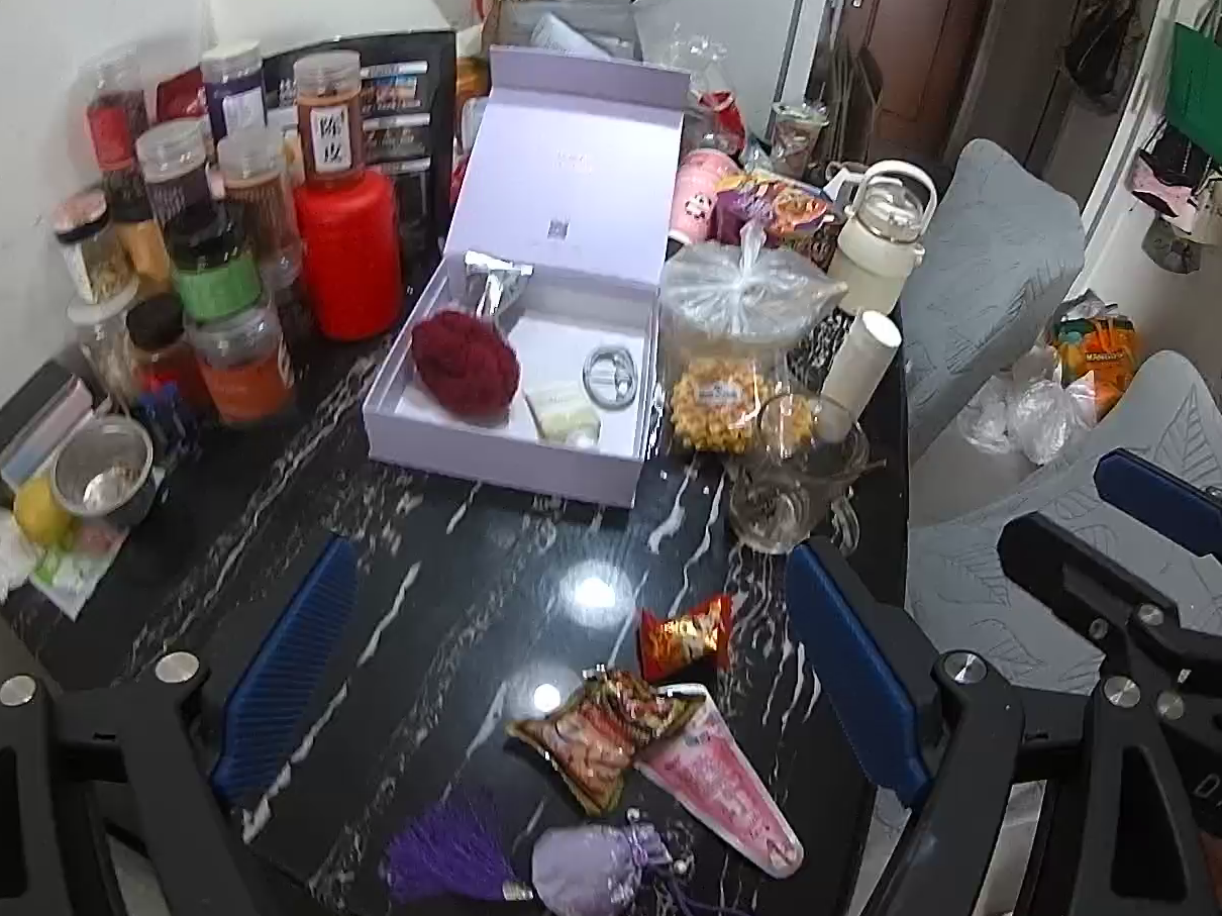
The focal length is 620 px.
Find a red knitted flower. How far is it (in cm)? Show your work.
Pixel: (464, 358)
Edges: (429, 317), (504, 412)
Apparent span = √((504 - 429)² + (412 - 317)²) = 121 px
True span ≈ 10.5 cm
Distance from the camera = focal length · true span / apparent span = 620 · 10.5 / 121 = 53.8 cm
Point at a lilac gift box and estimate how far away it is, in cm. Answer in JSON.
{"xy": [576, 158], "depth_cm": 63.8}
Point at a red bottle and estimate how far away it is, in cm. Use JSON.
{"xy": [345, 225], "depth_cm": 51.5}
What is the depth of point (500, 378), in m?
0.507
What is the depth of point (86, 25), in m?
0.357
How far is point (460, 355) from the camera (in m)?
0.518
